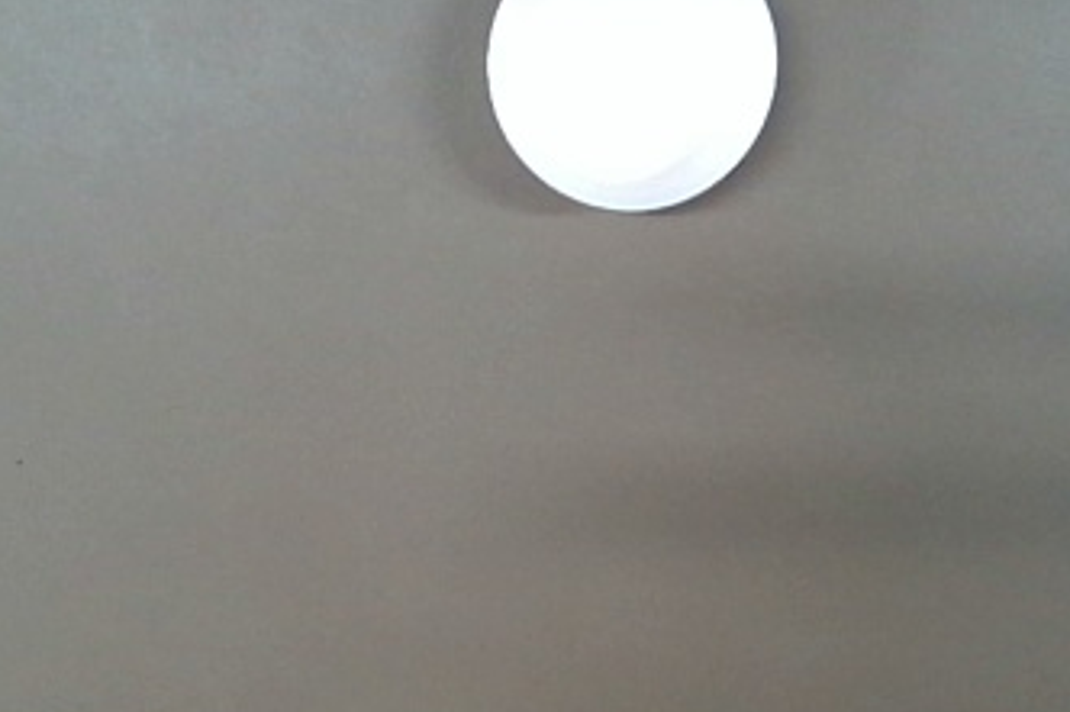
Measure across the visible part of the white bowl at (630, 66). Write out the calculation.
True size ≈ 12.6 cm
Edges: (488, 62), (775, 62)
Apparent size = 775 - 488 = 287 px
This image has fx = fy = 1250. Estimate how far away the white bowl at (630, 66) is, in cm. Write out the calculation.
Depth = focal length * true size / apparent size = 1250 * 12.6 / 287 = 54.9 cm
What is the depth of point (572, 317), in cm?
58.2
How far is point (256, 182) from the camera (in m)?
0.57
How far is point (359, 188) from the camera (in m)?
0.57
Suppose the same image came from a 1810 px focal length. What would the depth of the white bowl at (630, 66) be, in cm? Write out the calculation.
Depth = focal length * true size / apparent size = 1810 * 12.6 / 287 = 79.5 cm
